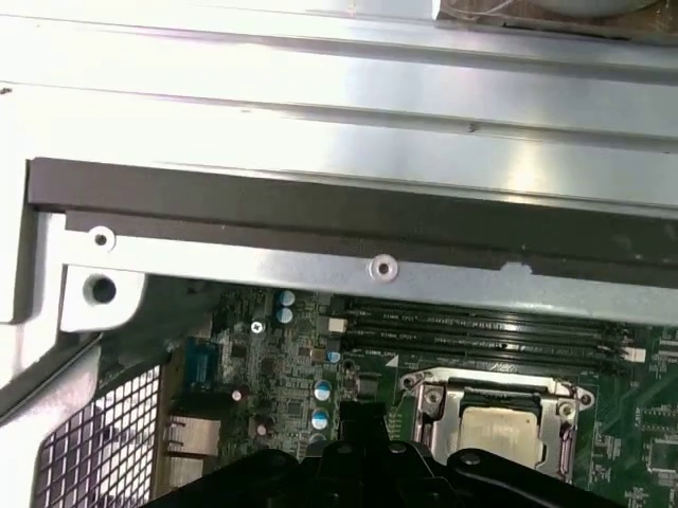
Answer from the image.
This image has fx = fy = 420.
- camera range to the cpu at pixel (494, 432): 21.2 cm.
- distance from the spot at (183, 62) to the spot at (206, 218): 21.5 cm.
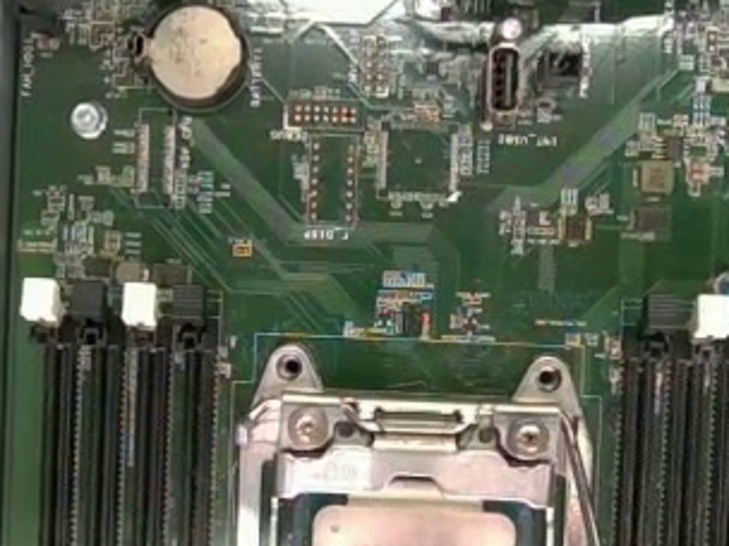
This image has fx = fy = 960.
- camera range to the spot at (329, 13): 20.9 cm.
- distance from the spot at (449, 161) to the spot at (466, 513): 7.5 cm.
